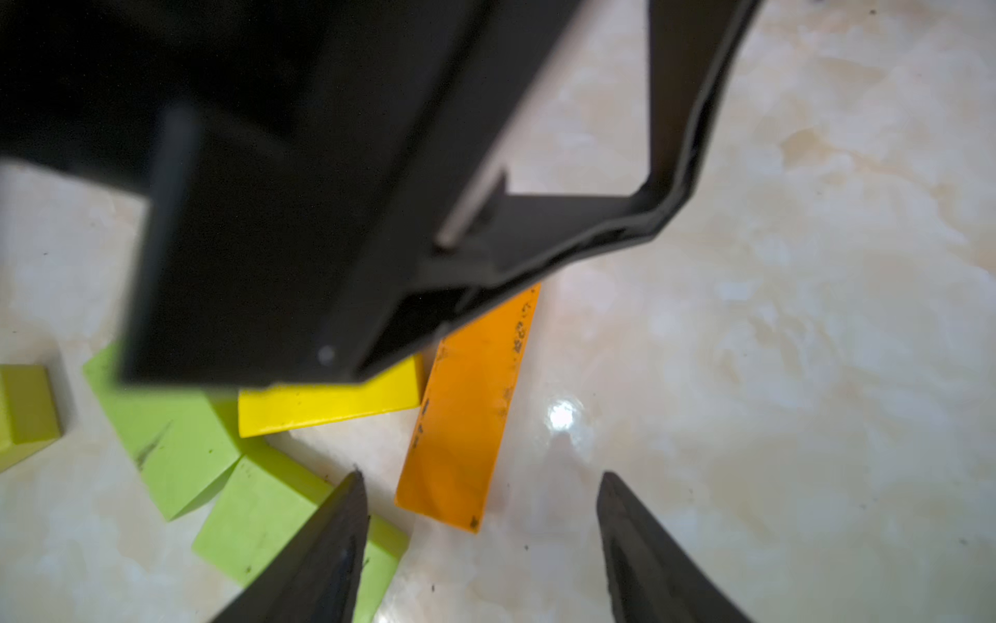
Input: Looking at the gripper, is the short yellow block located at (x=285, y=407) off to its left or its right?
Output: Left.
Input: Looking at the gripper, is the orange bar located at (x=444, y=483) off to its left or its right?
Output: Left.
Input: how much up/down does the arm need to go, in the end effector's frame, to face the short yellow block located at (x=285, y=407) straight on
Output: Up by 0.6 cm.
Input: Checking: how far is the orange bar from my camera right now?
Output: 11.0 cm.
Input: Report the distance the short yellow block located at (x=285, y=407) lies ahead of the fingertips along the gripper's heading.
Output: 2.6 cm.
